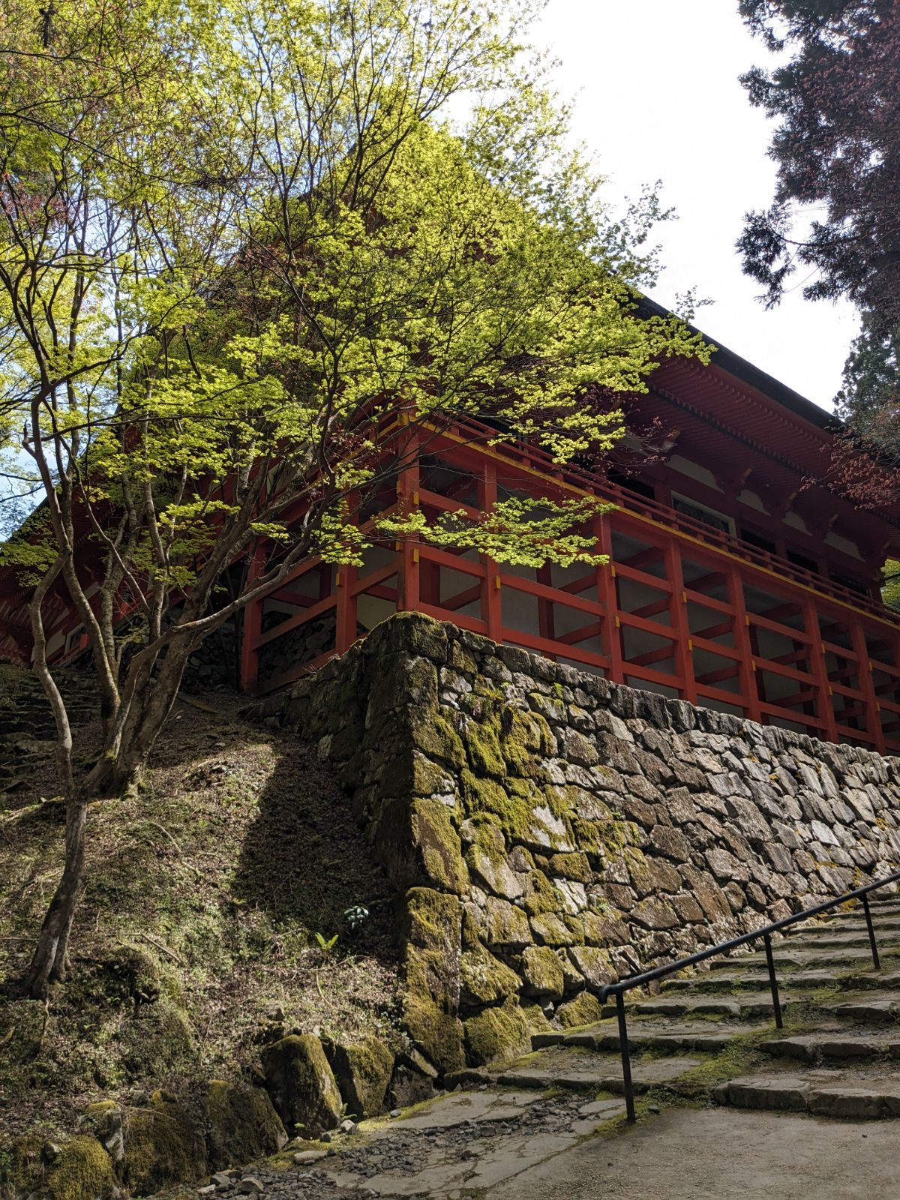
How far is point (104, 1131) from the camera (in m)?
4.32
